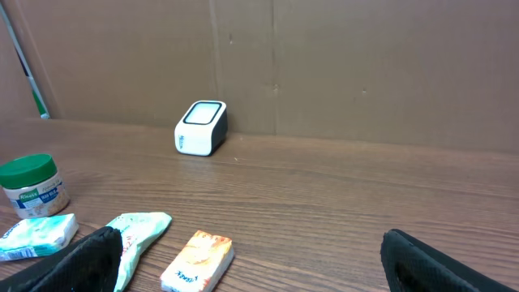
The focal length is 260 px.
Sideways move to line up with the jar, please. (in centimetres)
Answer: 32.4 left
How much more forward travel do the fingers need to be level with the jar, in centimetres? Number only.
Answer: 24.1
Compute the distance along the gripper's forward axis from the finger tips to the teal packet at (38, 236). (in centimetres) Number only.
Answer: 17.8
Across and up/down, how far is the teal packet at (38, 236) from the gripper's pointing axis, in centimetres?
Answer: 27.8 left; 17.1 down
